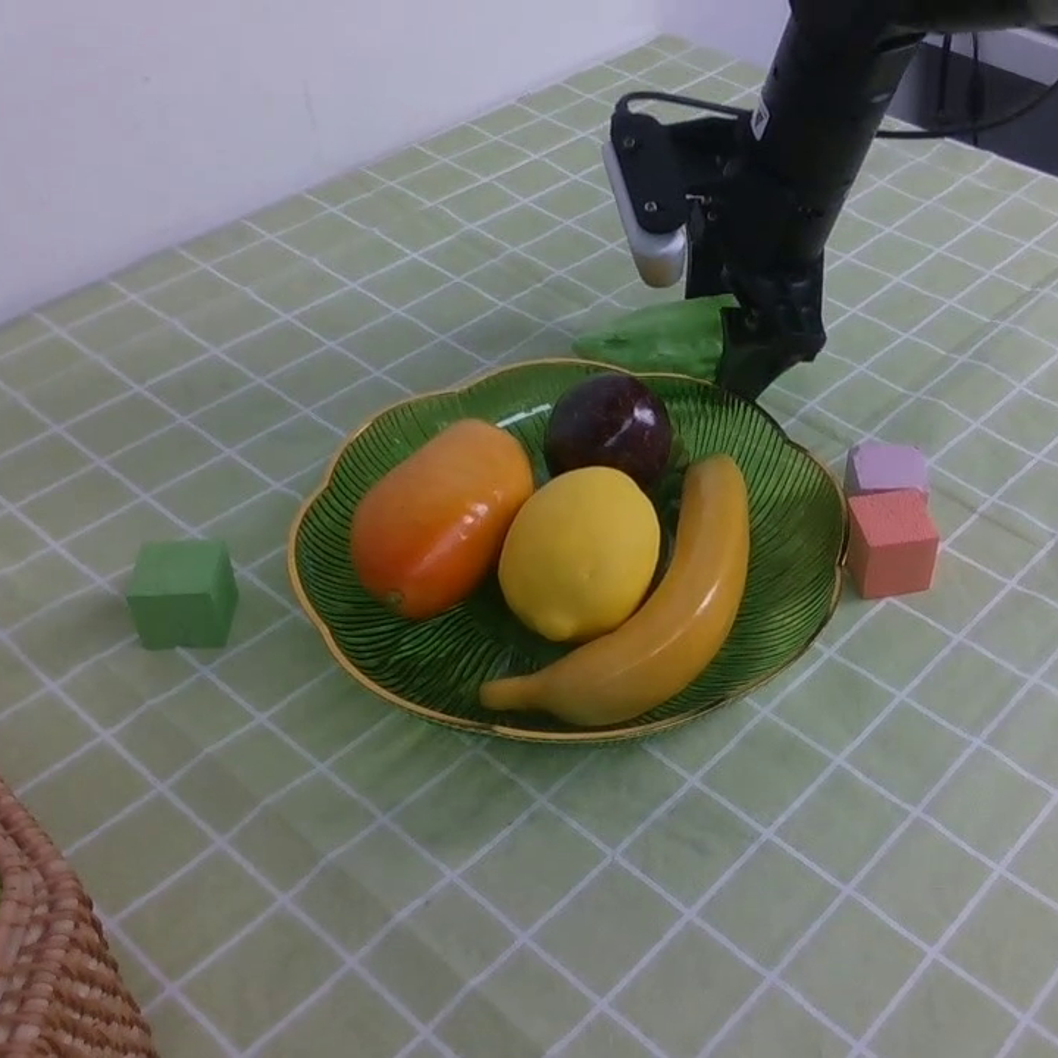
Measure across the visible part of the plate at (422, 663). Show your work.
Actual size ≈ 23.7 cm
Edges: (298, 513), (839, 592)
Size in the image = √((839 - 298)² + (592 - 513)²) = 547 px
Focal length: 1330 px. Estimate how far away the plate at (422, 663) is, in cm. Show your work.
Distance from the camera = focal length × actual size / size in the image = 1330 × 23.7 / 547 = 57.6 cm
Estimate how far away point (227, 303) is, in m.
0.75
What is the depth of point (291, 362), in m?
0.71
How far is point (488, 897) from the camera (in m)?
0.48
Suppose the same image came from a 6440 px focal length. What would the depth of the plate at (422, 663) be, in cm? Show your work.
Distance from the camera = focal length × actual size / size in the image = 6440 × 23.7 / 547 = 279.0 cm
